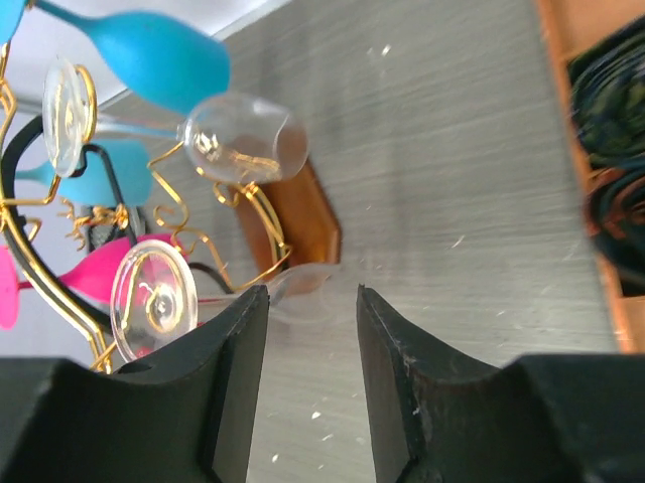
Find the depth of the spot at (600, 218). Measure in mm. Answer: Estimated at 254 mm.
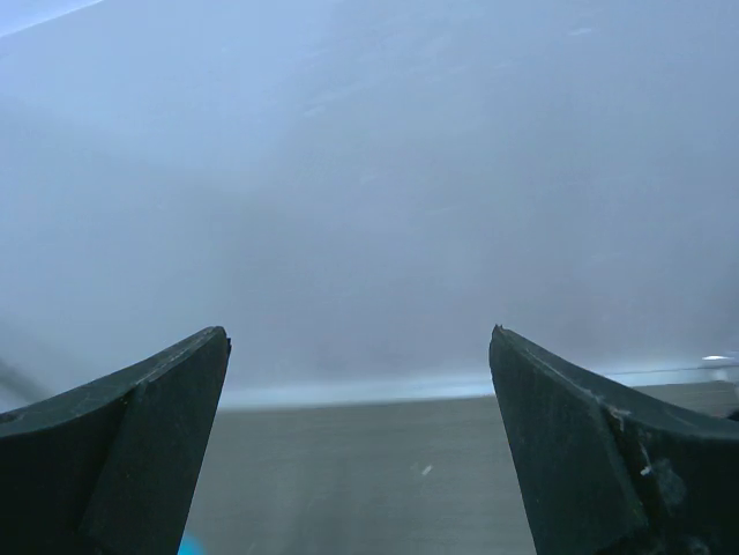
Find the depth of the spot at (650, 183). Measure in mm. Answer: Estimated at 413 mm.
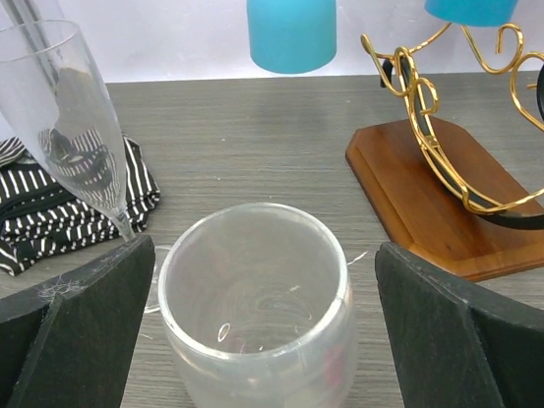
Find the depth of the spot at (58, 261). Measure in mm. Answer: Estimated at 359 mm.
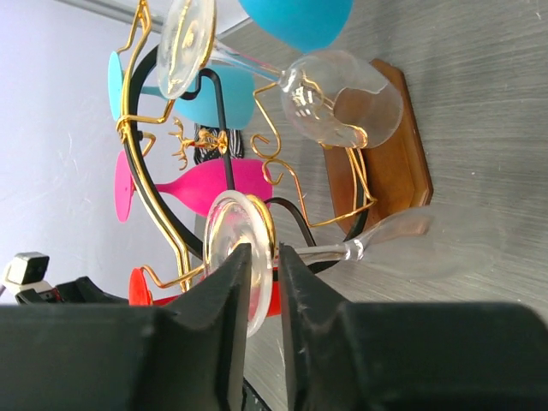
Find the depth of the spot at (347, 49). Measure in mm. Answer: Estimated at 462 mm.
